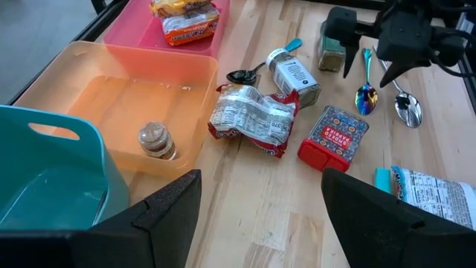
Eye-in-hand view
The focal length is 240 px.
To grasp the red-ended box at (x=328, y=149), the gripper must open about 6.2 centimetres.
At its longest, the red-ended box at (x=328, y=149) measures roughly 9.1 centimetres.
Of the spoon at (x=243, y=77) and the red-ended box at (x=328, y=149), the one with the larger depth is the spoon.
